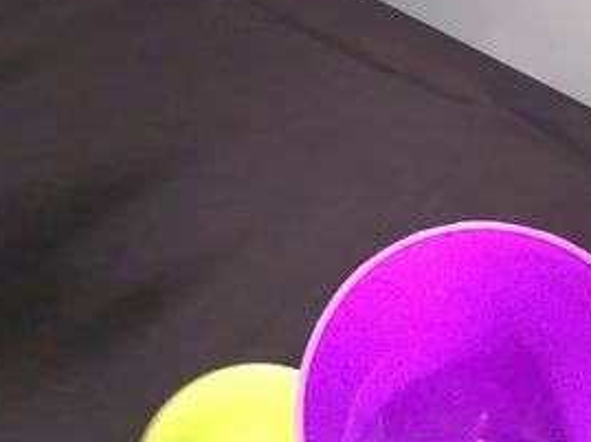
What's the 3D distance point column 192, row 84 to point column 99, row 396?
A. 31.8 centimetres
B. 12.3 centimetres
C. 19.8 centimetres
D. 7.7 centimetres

C

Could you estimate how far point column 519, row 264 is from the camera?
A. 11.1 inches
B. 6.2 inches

B

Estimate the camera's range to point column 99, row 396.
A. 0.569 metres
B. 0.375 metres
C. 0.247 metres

B

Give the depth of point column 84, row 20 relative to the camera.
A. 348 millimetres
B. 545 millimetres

B

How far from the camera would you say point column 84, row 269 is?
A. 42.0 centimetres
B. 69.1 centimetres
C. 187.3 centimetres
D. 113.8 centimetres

A

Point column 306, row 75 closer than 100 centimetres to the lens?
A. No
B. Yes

B

